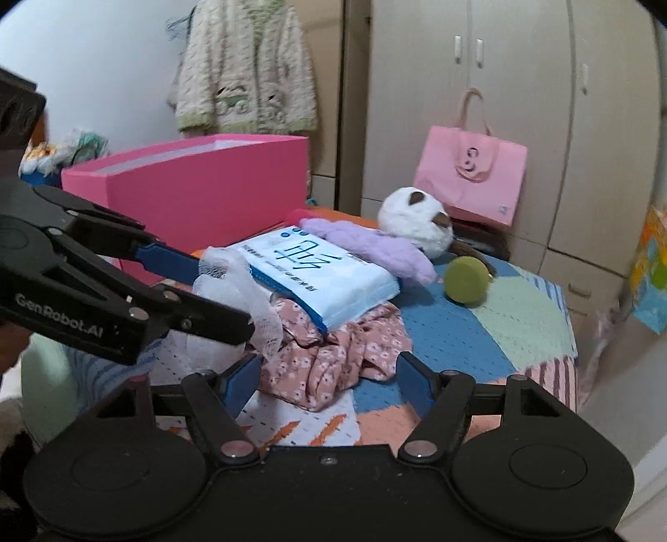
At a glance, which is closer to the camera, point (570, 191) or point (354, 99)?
point (570, 191)

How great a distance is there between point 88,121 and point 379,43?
130.8 centimetres

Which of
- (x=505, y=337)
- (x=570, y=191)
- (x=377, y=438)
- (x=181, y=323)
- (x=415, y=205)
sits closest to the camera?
(x=181, y=323)

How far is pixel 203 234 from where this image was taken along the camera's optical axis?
296mm

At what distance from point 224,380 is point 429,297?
206 mm

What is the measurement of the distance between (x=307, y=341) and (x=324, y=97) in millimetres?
1279

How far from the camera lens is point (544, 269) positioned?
0.872m

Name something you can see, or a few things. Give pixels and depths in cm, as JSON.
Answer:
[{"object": "pouf", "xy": [234, 284], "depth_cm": 15.7}, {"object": "pink floral cloth", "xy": [333, 355], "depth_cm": 16.9}]

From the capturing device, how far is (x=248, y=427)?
0.146 metres

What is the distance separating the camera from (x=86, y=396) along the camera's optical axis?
144 millimetres

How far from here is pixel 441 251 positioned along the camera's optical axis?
31.1 centimetres

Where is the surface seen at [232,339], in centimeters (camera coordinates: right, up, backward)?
(-4.3, -2.2, -13.5)

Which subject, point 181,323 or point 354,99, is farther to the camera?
point 354,99

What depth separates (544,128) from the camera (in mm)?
684

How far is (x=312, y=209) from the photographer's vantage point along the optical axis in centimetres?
46.7

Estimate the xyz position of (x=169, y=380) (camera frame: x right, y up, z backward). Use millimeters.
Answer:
(-96, -55, -166)

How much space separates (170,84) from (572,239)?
188.9cm

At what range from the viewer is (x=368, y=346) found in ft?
0.581
